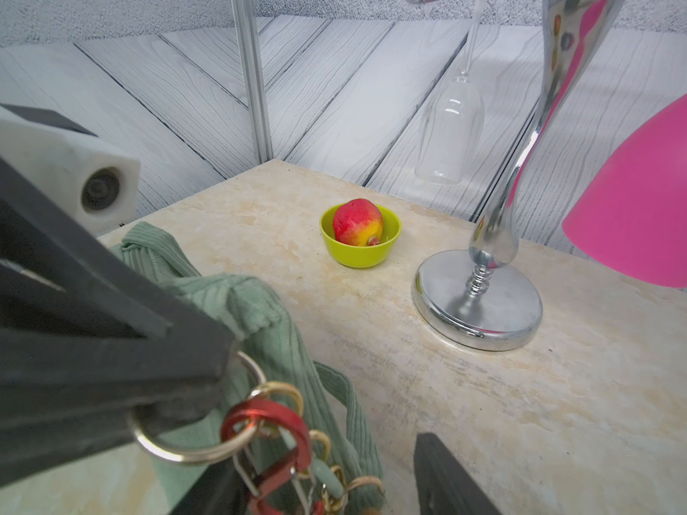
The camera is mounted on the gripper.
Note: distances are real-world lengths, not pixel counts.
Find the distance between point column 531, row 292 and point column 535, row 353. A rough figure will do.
7 cm
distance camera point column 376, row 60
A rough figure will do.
Somewhere near 49 cm.
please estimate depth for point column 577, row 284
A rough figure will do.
That's 38 cm.
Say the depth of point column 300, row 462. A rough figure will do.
Its depth is about 8 cm.
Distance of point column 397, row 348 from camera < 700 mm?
yes
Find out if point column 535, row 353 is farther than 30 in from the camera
no
